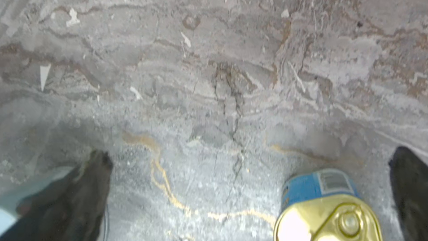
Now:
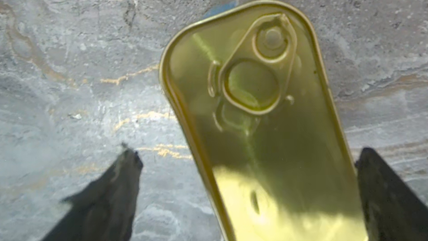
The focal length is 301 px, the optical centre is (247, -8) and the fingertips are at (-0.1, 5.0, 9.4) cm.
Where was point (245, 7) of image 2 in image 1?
[331, 195]
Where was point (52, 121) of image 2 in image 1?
out of view
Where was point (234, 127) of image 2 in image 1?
out of view
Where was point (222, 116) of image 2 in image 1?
out of view
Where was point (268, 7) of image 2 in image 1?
[347, 199]
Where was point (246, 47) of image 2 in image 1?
[331, 226]
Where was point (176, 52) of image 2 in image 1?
[282, 221]
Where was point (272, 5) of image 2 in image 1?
[351, 199]
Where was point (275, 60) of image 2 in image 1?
[351, 239]
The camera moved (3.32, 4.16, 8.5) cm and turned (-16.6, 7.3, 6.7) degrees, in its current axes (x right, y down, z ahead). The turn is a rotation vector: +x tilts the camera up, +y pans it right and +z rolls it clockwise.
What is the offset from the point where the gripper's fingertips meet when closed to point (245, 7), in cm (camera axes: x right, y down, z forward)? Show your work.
In image 1: (331, 195)
Lens distortion: small, but non-square pixels can throw off triangulation
Estimated depth ≈ 10.1 cm
Right of the camera = (x - centre x) × depth / focal length = (245 - 247) × 10.1 / 301 = -0.1 cm
Down from the camera = (y - centre y) × depth / focal length = (7 - (-8)) × 10.1 / 301 = 0.5 cm
Offset = (right, down, depth) - fingertips = (-0.1, 0.5, 10.1) - (-0.1, 5.0, 9.4) = (0.0, -4.5, 0.7) cm
Is that point where the fingertips would close? no
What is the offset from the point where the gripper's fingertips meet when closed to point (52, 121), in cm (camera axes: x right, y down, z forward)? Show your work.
In image 1: out of view, so can't triangulate
Estimated depth ≈ 16.0 cm
Right of the camera ≈ -10.3 cm
Down from the camera ≈ 6.4 cm
Offset = (right, down, depth) - fingertips = (-10.3, 6.4, 16.0) - (-0.1, 5.0, 9.4) = (-10.2, 1.4, 6.6) cm
Is that point where the fingertips would close? no
